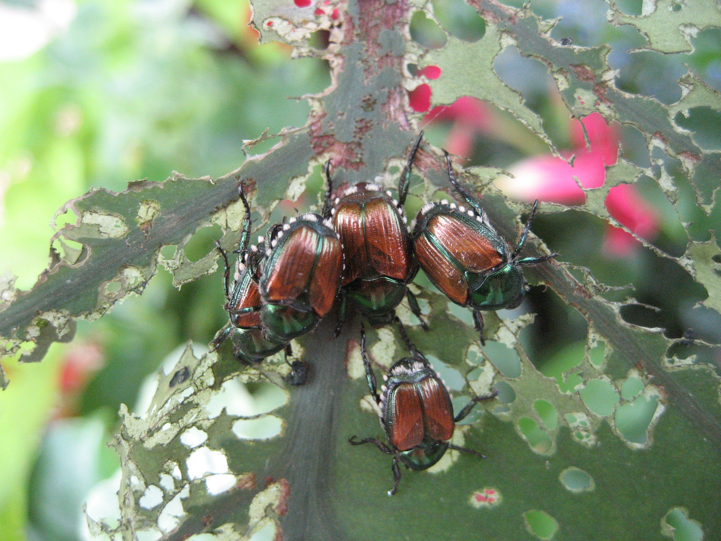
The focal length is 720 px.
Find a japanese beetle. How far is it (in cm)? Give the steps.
Position in the image: (376, 249)
Endpoints: (376, 324), (421, 132)
Apparent span = √((421 - 376)² + (324 - 132)²) = 197 px
True span ≈ 1.5 cm
Distance from the camera = focal length × true span / apparent span = 720 × 1.5 / 197 = 5.5 cm
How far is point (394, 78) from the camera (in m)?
0.055
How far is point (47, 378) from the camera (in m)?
0.074
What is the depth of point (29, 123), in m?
0.081
